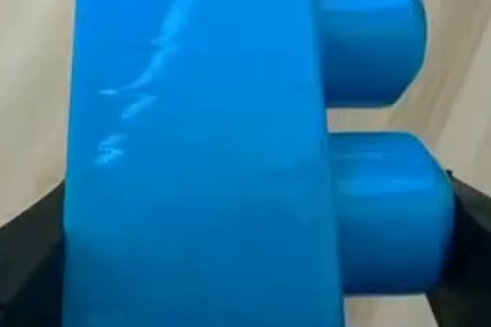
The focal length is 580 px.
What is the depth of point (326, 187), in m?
0.082
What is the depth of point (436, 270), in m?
0.089
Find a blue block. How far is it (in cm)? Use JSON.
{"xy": [209, 162], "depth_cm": 8.2}
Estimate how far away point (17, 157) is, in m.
0.274
